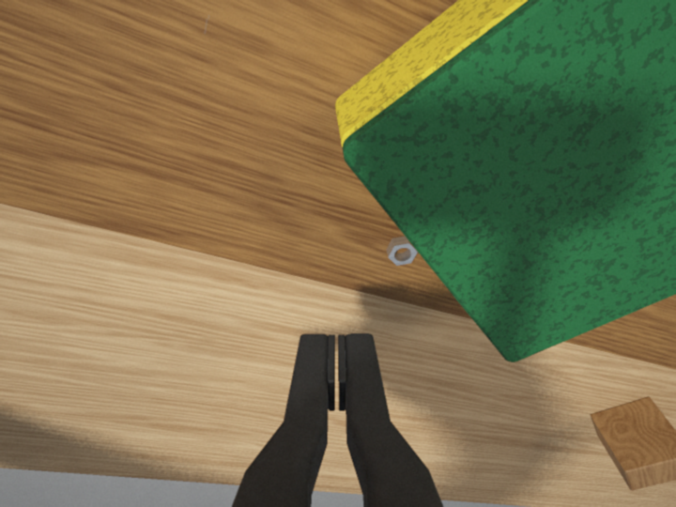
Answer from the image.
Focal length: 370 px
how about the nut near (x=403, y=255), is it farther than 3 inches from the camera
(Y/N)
Y
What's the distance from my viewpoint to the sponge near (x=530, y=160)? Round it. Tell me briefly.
Depth: 3 inches.
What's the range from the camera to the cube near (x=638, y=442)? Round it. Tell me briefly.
Roughly 9 inches from the viewpoint.
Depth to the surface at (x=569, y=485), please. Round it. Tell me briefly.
12 inches, roughly.
